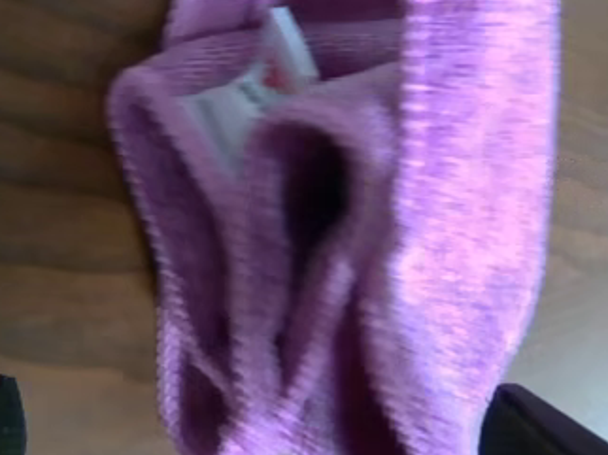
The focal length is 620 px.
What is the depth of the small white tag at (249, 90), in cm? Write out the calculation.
Real size ≈ 2.7 cm
Edge pixels: (206, 135), (303, 37)
Apparent size = √((303 - 206)² + (135 - 37)²) = 138 px
Depth = focal length × real size / apparent size = 620 × 2.7 / 138 = 12.1 cm
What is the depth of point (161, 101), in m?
0.113
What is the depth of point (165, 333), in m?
0.132
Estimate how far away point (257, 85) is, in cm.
12.0
